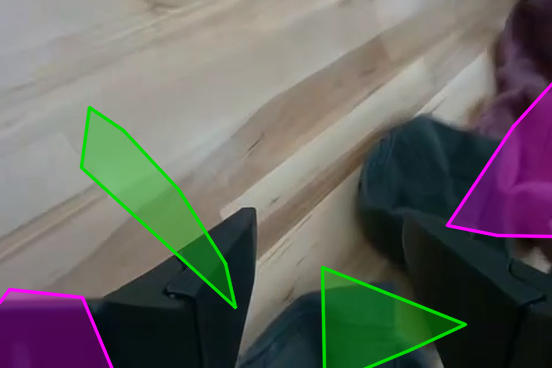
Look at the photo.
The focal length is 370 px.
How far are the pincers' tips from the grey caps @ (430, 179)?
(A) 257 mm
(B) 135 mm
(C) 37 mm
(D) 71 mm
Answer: A
